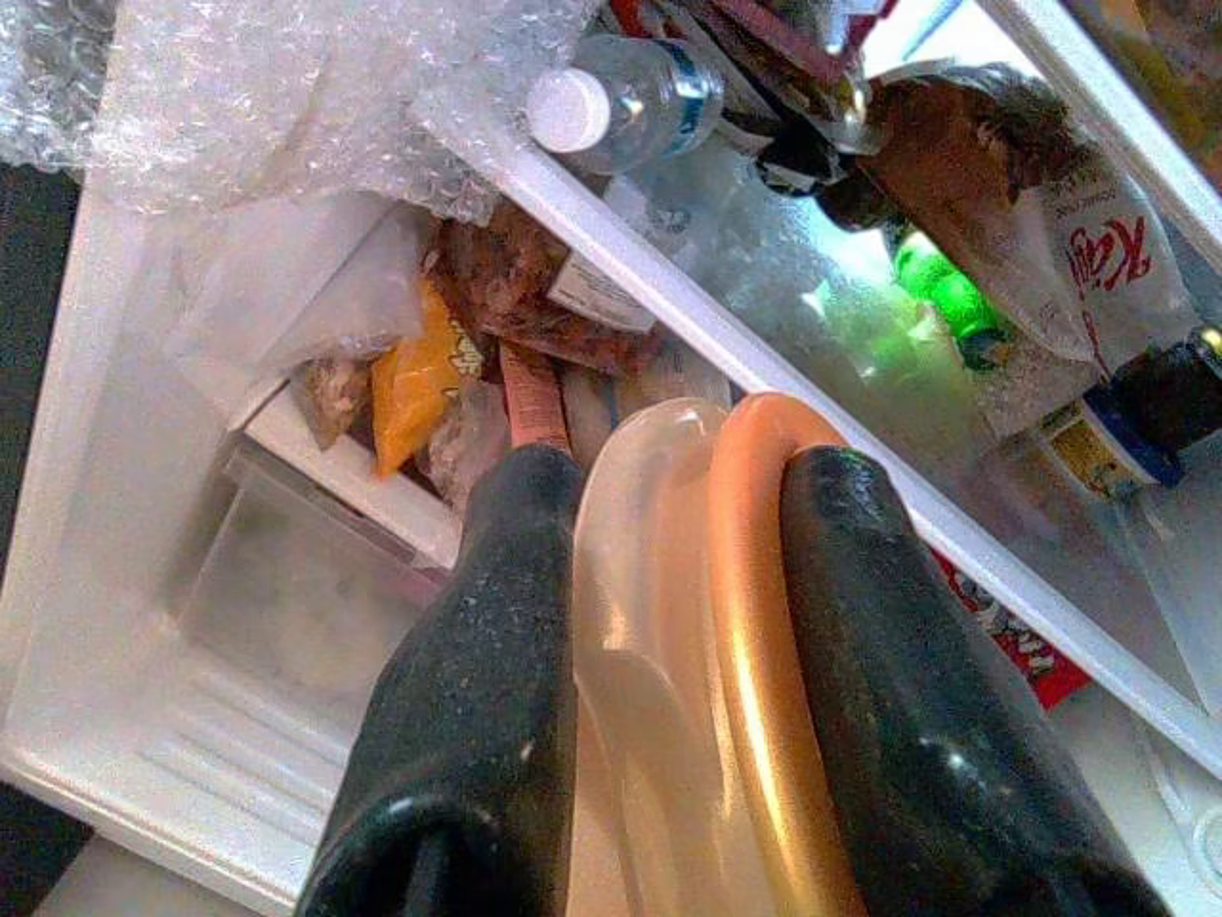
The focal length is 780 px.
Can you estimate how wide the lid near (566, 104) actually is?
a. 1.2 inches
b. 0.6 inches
a
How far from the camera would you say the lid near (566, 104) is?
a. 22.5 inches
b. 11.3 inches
b
